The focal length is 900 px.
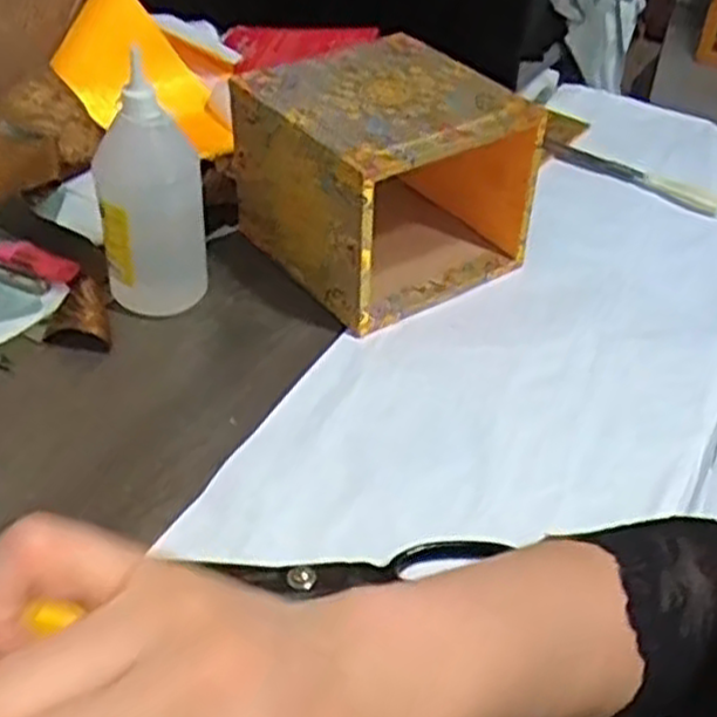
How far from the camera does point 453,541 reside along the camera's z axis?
0.54 meters

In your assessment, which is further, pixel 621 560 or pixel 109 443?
pixel 109 443

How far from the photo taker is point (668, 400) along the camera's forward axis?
64.4 cm

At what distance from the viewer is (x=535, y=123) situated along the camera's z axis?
680 mm

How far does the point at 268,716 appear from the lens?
0.19m

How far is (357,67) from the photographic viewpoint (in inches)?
28.77

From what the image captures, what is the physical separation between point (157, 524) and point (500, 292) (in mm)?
332

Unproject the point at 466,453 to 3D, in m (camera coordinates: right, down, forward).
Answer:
(0.073, 0.064, 0.608)

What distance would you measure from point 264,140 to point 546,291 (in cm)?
25.7

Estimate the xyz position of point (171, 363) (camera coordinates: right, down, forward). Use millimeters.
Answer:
(-142, 4, 688)

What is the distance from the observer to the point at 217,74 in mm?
959

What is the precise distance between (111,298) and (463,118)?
30.3 centimetres

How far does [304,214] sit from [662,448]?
313 mm

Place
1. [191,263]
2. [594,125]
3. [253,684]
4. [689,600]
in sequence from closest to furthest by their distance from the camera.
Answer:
[253,684] < [689,600] < [191,263] < [594,125]

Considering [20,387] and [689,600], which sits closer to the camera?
[689,600]

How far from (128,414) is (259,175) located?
223 millimetres

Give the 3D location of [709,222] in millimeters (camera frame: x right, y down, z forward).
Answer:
(328, -127, 844)

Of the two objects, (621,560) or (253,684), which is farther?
(621,560)

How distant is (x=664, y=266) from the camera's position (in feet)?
2.56

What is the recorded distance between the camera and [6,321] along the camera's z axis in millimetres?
701

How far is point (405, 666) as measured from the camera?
0.855 feet

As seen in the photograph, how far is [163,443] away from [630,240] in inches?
17.62

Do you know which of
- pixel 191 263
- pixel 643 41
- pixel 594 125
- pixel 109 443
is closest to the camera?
pixel 109 443
